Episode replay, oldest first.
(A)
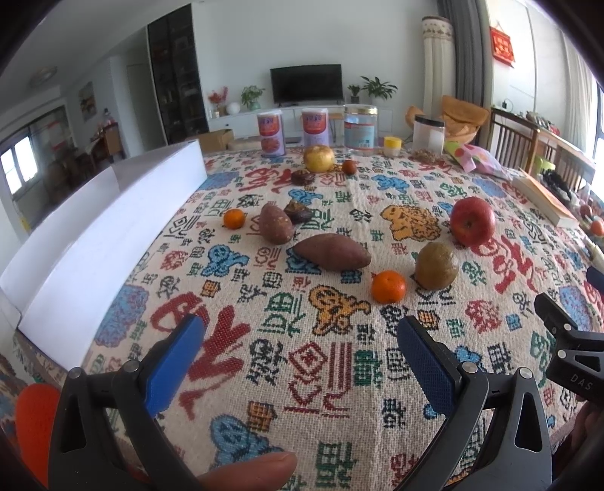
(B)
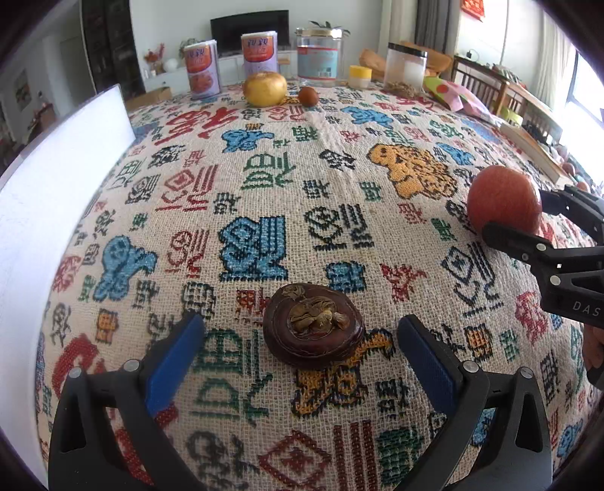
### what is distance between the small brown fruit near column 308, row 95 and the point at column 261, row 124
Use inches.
About 3.5 inches

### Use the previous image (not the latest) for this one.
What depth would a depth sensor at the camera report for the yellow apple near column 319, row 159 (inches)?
About 17.0 inches

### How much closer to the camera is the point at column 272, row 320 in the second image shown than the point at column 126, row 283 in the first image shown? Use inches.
6.4 inches

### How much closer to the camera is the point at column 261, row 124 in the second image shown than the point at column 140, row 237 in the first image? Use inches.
1.6 inches

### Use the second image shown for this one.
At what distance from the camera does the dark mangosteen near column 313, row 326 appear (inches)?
About 3.5 inches

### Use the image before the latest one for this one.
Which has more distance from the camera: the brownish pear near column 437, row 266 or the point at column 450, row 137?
The point at column 450, row 137

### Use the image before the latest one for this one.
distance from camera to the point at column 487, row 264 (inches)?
About 9.1 inches

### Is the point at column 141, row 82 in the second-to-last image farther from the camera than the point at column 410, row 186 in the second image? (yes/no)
Yes

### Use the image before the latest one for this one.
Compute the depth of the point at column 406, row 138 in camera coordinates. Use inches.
About 99.9 inches

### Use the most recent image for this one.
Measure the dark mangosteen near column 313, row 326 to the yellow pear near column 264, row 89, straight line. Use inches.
About 12.1 inches

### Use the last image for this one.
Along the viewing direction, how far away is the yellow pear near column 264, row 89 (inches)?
About 10.3 inches

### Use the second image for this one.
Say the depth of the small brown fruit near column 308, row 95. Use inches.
About 10.7 inches

